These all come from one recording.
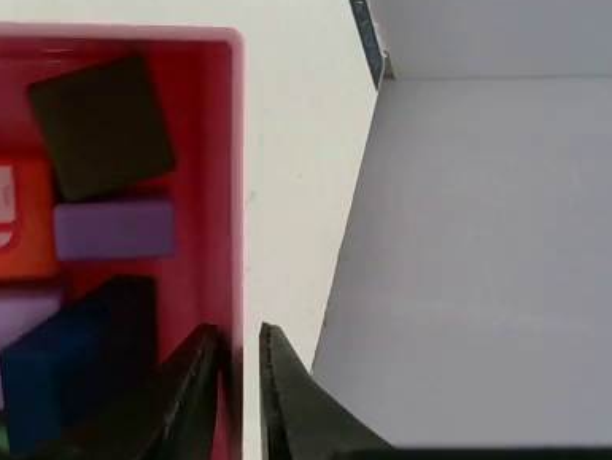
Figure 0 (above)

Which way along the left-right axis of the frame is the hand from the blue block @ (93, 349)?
right
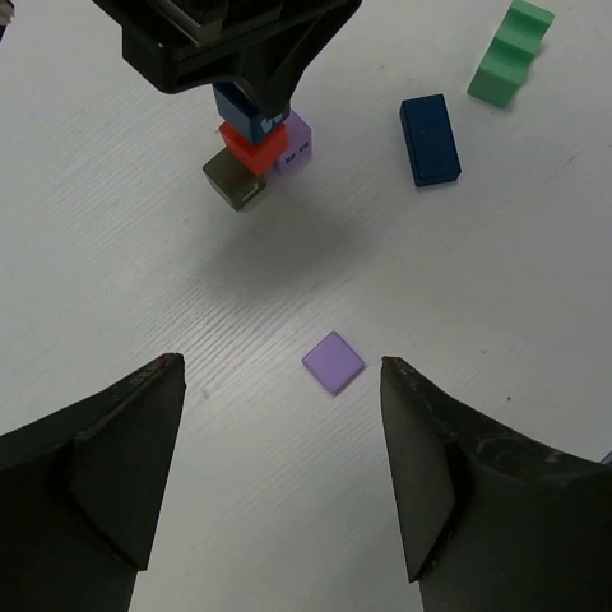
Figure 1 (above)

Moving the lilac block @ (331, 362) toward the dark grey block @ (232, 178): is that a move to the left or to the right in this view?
left
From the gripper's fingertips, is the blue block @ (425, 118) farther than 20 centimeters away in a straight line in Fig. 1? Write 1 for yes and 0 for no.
1
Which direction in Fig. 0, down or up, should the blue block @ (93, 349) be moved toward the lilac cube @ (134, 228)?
up
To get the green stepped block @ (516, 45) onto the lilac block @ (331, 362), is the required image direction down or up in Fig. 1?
down
